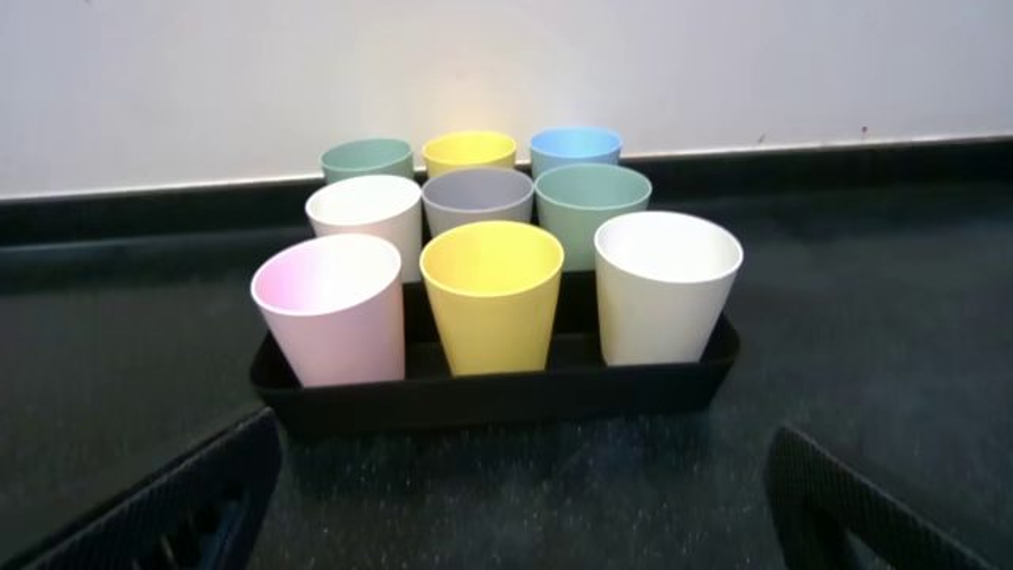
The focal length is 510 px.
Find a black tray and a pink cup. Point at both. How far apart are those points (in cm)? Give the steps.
Black tray: pixel (581, 388), depth ≈ 27.9 cm
Pink cup: pixel (325, 287), depth ≈ 30.5 cm
Difference in the image plane ≈ 15.8 cm
Depth difference = 30.5 − 27.9 = 2.6 cm
Distance = √(difference in the image plane² + depth difference²) = √(15.8² + 2.6²) = 16.0 cm
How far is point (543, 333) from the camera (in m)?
0.284
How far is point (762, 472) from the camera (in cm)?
25.9
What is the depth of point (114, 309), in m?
0.404
